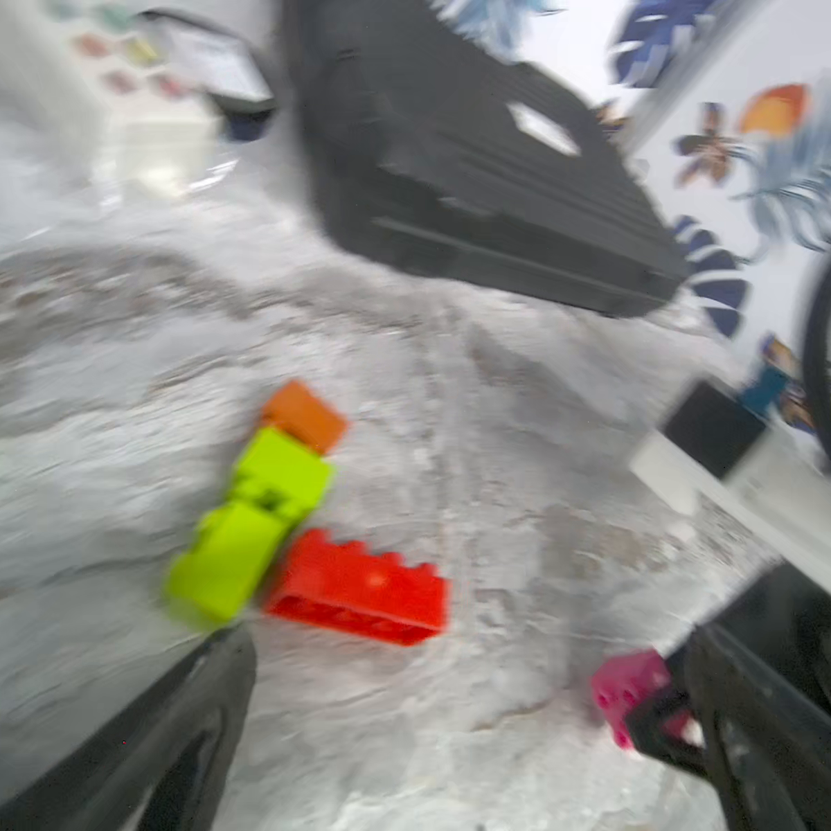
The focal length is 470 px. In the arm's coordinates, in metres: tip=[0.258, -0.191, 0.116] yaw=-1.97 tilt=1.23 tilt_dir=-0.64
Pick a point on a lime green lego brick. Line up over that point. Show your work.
Lime green lego brick: at (215, 575)
Going straight down, the gripper lands at: (298, 718)
Error right in the picture ≈ -0.044 m
Error up in the picture ≈ 0.029 m
Picture right, in the arm's axes = (cos(yaw), sin(yaw)) = (cos(-1.97), sin(-1.97)) = (-0.389, -0.921)
Picture up, in the arm's axes = (-sin(yaw), cos(yaw)) = (0.921, -0.389)
Move = error right × picture right + error up × picture up = -0.044 × (-0.389, -0.921) + 0.029 × (0.921, -0.389) = (0.044, 0.029) m
New position = tip + move = (0.258, -0.191) + (0.044, 0.029) = (0.302, -0.162) m
Distance to move = √(0.044² + 0.029²) = 0.053 m
Lined up already (within 0.02 m)? 0.053 ≥ 0.02, so no
